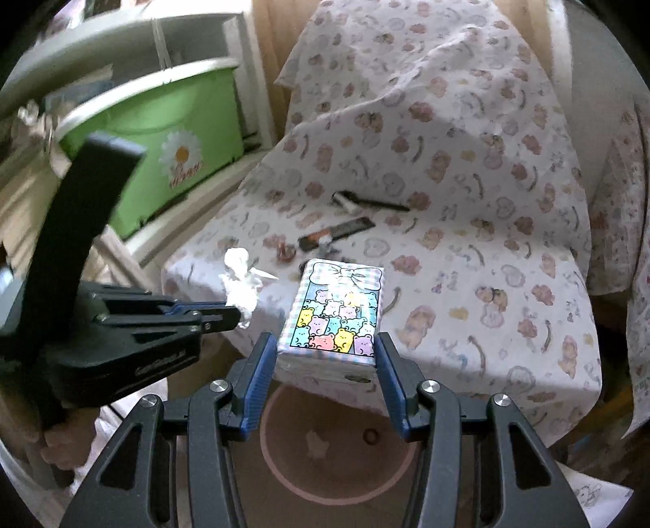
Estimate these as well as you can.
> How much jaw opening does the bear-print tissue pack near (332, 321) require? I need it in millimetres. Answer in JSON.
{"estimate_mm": 49}
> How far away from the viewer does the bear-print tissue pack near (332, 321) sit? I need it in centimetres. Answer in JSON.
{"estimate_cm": 13.1}
